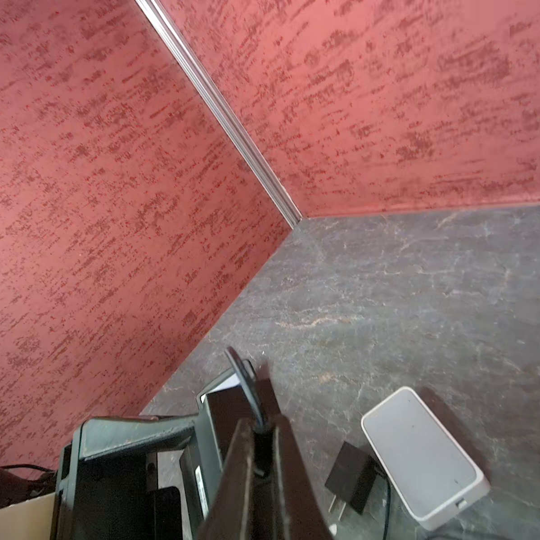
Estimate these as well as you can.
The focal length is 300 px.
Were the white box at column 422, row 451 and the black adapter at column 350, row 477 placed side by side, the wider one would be the white box.
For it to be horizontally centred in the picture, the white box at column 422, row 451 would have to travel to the left.
